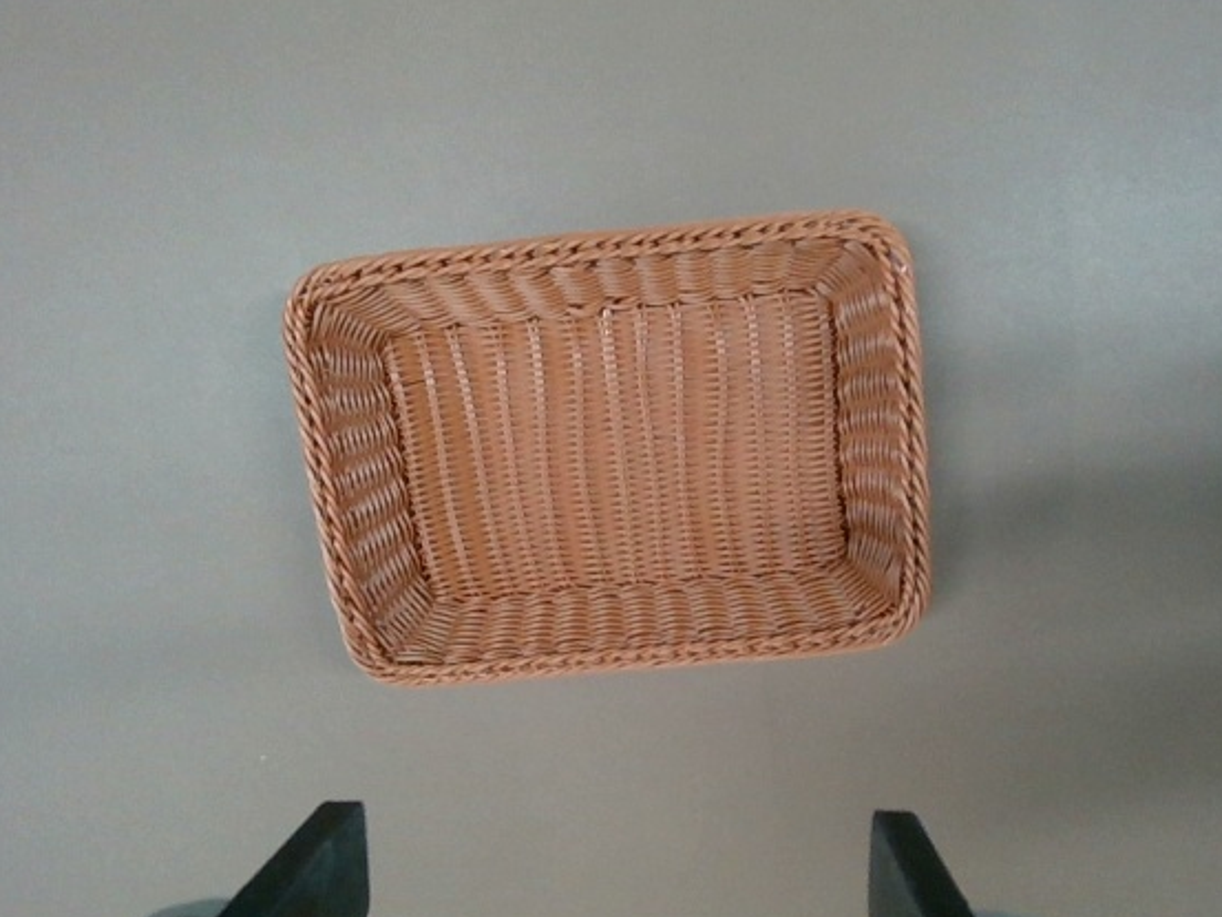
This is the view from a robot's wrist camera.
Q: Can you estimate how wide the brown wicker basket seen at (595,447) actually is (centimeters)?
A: Approximately 24.3 cm
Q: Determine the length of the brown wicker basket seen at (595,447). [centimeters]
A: Approximately 34.5 cm
